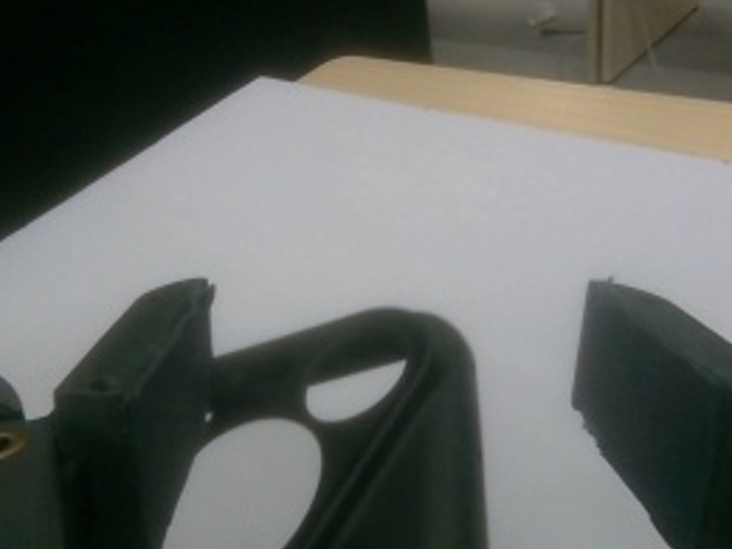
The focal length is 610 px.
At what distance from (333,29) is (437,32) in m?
0.889

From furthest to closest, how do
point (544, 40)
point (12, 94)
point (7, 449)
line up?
point (544, 40), point (12, 94), point (7, 449)

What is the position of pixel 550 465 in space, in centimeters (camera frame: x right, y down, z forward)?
(6.6, 6.9, 22.2)

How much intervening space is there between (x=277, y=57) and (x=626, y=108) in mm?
1053

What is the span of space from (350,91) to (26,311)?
1.038 feet

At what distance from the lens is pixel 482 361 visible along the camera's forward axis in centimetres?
26.4

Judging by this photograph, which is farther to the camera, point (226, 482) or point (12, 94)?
point (12, 94)

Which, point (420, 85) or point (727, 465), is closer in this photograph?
point (727, 465)

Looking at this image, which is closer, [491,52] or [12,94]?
[12,94]

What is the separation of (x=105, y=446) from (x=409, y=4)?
1433mm

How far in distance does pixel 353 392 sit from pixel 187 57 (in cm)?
106.7

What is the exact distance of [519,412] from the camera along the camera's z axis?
241 millimetres

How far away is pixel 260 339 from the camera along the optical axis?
30.5 centimetres

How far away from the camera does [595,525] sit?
0.665 feet

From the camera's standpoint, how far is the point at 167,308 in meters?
0.087

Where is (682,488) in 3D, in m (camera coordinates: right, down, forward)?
(0.039, 0.026, 0.076)

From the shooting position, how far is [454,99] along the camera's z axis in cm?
48.4

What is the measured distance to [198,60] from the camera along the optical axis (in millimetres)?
1183

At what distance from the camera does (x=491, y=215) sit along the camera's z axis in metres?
0.338

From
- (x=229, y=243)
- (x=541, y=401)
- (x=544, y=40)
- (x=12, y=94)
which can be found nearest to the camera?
(x=541, y=401)

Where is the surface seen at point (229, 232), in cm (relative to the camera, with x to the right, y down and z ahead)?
(-8.6, -2.6, 38.2)

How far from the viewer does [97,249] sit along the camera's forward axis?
403 millimetres

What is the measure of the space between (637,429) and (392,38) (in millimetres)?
1463
